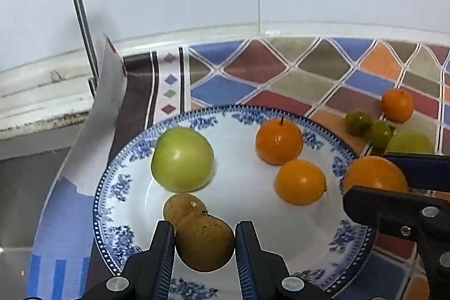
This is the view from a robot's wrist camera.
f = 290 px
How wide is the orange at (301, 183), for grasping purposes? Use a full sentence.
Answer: The real width of the orange at (301, 183) is roughly 3.8 centimeters.
